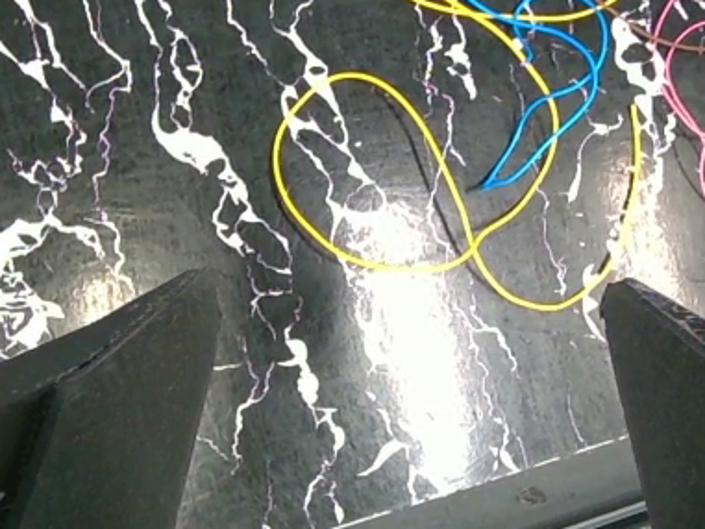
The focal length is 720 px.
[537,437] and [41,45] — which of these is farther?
[537,437]

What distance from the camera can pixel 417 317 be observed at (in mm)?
328

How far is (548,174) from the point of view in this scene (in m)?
0.334

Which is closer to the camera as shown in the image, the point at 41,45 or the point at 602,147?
the point at 41,45

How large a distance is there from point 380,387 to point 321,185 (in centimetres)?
9.3

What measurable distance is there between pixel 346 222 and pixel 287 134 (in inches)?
1.85

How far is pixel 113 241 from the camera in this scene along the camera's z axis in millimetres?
311

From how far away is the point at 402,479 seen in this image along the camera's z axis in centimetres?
33.0

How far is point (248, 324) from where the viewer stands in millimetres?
319

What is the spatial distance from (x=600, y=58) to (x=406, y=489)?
0.728 ft

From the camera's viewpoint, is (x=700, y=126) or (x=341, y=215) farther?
(x=700, y=126)

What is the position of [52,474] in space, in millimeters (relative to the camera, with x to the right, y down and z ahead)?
(-33, 23, 85)

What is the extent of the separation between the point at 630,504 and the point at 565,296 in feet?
0.353

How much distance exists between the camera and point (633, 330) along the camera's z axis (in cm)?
13.2

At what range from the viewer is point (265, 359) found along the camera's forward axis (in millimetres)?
320

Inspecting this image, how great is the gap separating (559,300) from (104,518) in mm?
271

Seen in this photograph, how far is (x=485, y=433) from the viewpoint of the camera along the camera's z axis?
1.096 ft

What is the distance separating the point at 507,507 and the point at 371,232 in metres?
0.143

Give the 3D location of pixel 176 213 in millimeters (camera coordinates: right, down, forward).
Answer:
(-74, -22, 314)

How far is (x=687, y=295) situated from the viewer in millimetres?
345

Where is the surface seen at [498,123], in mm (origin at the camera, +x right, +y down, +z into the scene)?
(69, -66, 330)
